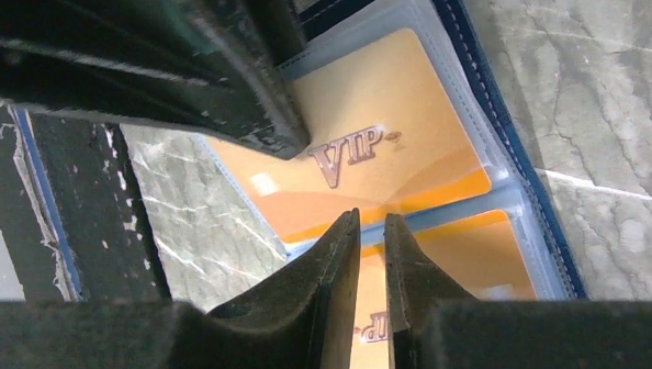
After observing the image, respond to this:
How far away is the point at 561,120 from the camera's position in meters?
0.132

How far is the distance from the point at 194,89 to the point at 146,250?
0.142 metres

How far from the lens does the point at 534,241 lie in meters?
0.135

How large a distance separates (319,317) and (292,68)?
93 millimetres

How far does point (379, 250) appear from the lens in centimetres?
15.5

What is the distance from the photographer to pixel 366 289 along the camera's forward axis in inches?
6.16

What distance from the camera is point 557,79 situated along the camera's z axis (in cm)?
13.0

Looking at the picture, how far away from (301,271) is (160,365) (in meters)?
0.063

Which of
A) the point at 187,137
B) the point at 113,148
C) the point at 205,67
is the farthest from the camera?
the point at 113,148

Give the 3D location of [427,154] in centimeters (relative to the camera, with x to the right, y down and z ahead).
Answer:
(3.0, -0.9, 13.8)

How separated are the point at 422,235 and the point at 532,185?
37 millimetres

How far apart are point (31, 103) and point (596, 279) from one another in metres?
0.159

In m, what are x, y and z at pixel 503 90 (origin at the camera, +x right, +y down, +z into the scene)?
(0.054, -0.029, 0.138)

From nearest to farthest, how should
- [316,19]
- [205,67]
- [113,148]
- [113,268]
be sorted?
[205,67] < [316,19] < [113,148] < [113,268]

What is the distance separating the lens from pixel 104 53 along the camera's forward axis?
11.0 centimetres

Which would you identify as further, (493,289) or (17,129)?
(17,129)

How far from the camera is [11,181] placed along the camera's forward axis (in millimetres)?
285

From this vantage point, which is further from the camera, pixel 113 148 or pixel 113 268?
pixel 113 268

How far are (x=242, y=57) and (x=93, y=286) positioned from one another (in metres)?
0.213

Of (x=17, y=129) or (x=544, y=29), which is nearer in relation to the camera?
(x=544, y=29)

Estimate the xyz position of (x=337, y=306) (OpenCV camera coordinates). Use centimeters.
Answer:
(0.2, 2.3, 9.3)

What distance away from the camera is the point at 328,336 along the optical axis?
0.081m

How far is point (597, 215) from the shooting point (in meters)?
0.133
